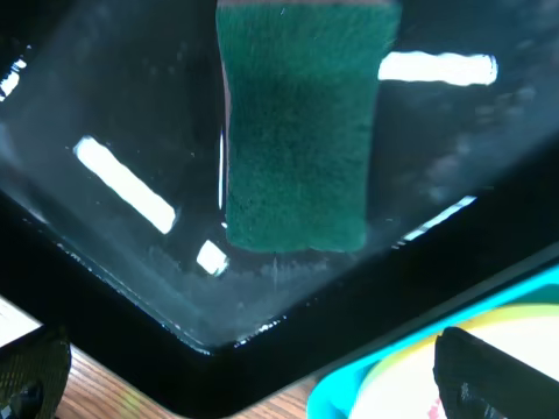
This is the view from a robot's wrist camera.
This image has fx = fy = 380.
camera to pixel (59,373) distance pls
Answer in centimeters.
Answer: 9 centimeters
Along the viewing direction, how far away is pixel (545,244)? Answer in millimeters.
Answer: 142 millimeters
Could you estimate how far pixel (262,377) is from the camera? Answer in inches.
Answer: 8 inches
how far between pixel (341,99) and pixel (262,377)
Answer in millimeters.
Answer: 139 millimeters
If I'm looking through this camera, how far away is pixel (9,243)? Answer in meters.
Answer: 0.17 meters
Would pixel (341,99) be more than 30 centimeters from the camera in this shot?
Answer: nope
